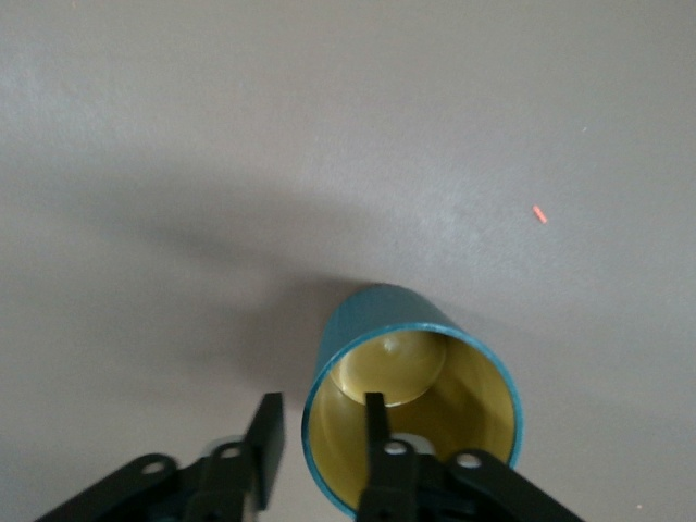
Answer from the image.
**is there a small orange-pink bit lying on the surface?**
Yes, there's a small orange-pink piece on the right side.

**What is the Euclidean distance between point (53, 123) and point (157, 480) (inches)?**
8.4 inches

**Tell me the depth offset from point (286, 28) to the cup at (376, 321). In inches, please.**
-2.5 inches

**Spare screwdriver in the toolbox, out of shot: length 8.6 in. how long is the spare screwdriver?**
8.6 in

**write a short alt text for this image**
A black gripper reaches toward a cup with a blue outside and yellow inside on a plain grey surface.

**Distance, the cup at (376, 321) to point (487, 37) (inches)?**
6.8 inches

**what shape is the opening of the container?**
Round

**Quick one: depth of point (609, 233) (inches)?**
9.4 inches

